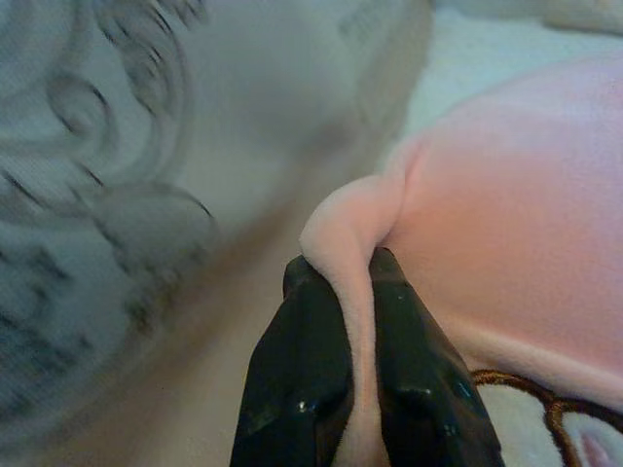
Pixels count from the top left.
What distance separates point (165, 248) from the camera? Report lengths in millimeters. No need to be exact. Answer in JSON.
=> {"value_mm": 142}
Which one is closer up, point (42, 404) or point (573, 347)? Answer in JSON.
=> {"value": "point (573, 347)"}
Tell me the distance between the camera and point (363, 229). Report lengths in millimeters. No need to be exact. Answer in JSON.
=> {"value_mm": 85}
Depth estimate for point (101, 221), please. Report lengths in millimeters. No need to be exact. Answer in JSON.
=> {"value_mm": 115}
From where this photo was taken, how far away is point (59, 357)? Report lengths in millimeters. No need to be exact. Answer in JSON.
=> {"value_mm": 108}
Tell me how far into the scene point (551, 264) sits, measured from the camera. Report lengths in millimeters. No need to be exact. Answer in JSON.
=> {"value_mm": 92}
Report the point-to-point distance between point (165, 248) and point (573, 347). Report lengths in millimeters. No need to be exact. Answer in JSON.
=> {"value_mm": 124}
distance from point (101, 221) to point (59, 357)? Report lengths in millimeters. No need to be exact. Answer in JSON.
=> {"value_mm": 39}
